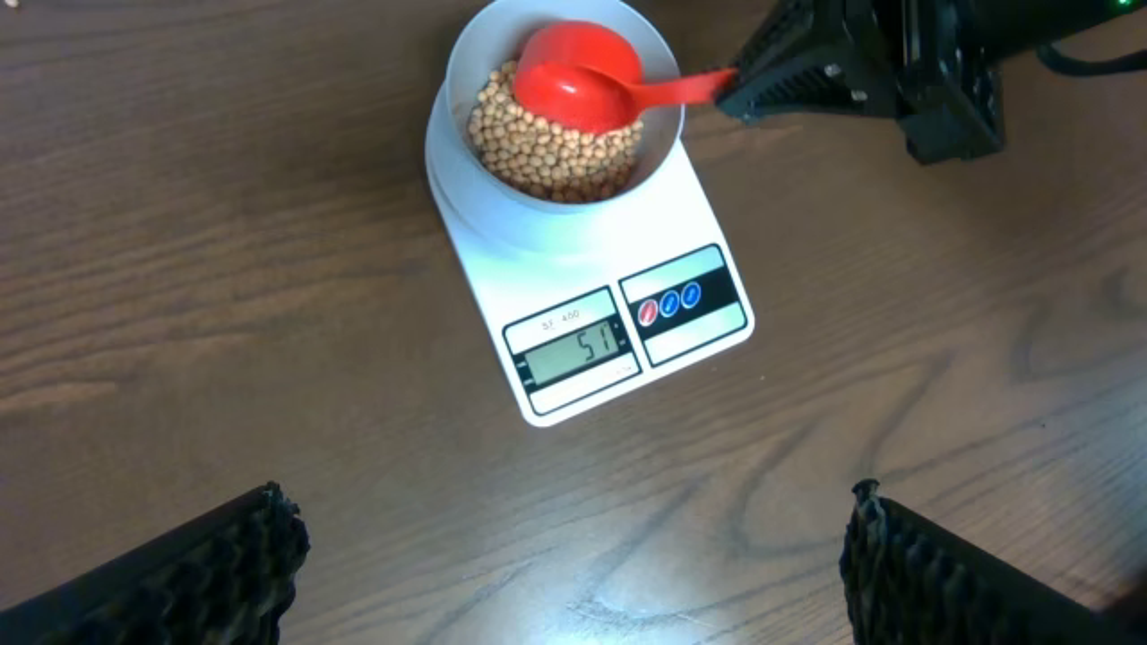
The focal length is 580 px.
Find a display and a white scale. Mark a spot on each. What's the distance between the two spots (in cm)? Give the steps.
Display: at (586, 346), depth ≈ 33.8 cm
White scale: at (606, 285), depth ≈ 34.0 cm
Difference in the image plane ≈ 3.7 cm
Depth difference = 34.0 - 33.8 = 0.2 cm
Total distance = sqrt(difference in the image plane^2 + depth difference^2) = sqrt(3.7^2 + 0.2^2) = 3.7 cm
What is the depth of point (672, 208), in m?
0.351
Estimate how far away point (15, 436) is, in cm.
30.2
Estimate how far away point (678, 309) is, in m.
0.348
